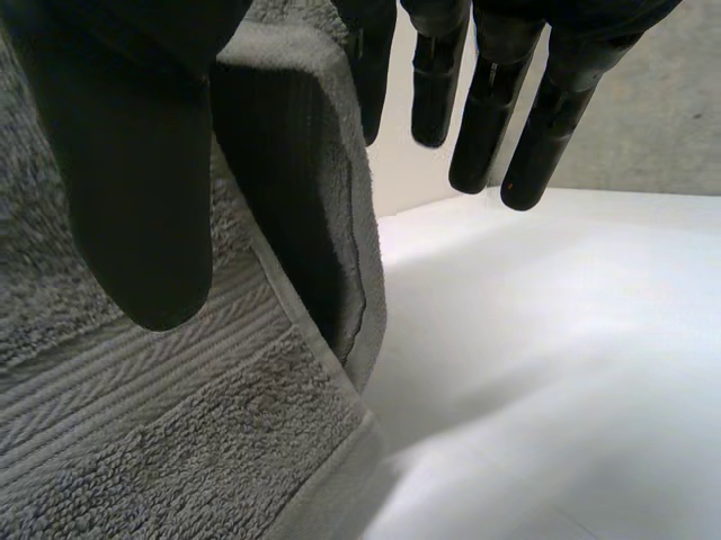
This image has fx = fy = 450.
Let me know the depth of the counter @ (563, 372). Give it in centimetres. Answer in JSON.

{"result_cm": 27}

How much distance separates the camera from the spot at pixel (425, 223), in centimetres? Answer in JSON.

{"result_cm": 68}

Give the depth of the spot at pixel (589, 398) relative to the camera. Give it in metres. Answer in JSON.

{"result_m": 0.25}

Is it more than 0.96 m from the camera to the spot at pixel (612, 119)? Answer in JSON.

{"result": false}

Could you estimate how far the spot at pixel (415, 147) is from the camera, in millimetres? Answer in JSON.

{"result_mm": 771}

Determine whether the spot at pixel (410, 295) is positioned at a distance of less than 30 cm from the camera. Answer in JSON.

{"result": false}

